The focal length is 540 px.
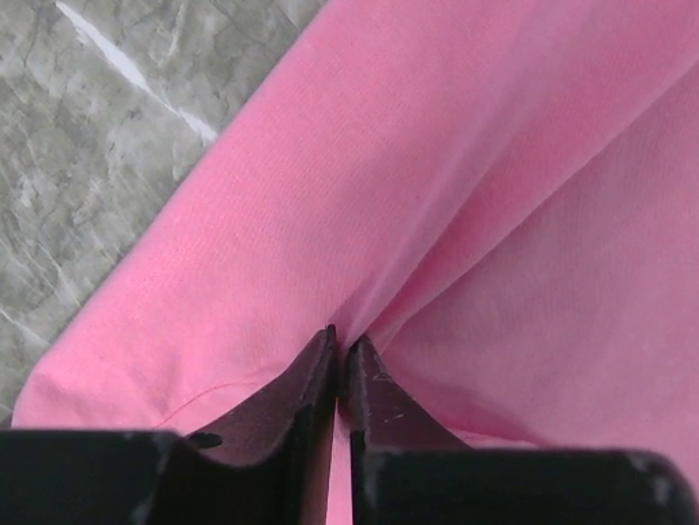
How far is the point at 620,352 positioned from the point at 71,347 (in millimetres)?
168

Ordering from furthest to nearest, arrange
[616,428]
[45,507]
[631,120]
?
[616,428]
[631,120]
[45,507]

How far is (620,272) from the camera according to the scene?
0.147m

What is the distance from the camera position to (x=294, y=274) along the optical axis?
0.507 feet

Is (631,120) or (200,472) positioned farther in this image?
(631,120)

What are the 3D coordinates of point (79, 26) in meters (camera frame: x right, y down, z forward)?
(-0.074, -0.065, 0.150)

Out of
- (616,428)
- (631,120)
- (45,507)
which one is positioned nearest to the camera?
(45,507)

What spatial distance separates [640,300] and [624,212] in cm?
2.7

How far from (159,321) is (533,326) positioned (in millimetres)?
112

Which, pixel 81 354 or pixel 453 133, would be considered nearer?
pixel 453 133

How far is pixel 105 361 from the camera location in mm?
168

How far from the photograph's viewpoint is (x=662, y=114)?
134 millimetres

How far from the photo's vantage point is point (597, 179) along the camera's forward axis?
0.140 m

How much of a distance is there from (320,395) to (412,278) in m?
0.062

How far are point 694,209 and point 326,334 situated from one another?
4.10 inches

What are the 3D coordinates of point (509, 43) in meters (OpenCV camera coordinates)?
(0.040, -0.054, 0.133)

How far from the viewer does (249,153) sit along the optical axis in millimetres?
149

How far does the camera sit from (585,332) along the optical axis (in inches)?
5.98

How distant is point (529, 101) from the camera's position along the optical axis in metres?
0.135

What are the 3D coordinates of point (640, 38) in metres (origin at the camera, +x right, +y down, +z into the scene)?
(0.070, -0.054, 0.128)

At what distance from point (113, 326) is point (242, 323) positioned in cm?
4.1

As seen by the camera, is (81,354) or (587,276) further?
(81,354)

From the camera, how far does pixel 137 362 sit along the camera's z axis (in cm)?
16.7
